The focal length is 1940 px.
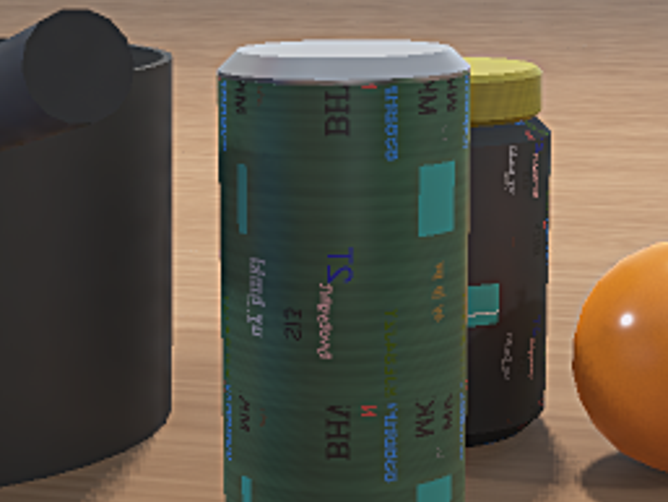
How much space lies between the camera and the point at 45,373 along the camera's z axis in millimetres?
554

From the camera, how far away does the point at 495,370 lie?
1.914 feet

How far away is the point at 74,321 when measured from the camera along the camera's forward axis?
55.9 centimetres

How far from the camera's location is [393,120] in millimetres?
388

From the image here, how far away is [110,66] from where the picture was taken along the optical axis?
367 millimetres
